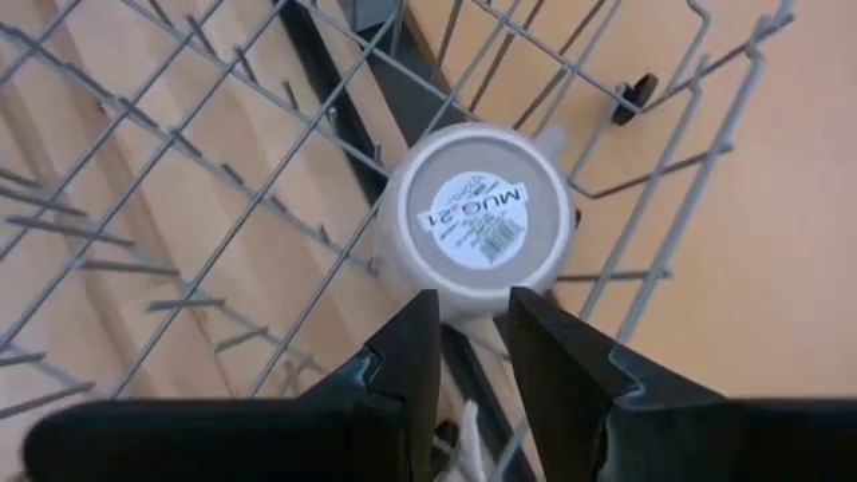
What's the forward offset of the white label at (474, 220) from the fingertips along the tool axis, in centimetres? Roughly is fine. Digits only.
9
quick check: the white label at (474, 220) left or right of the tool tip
right
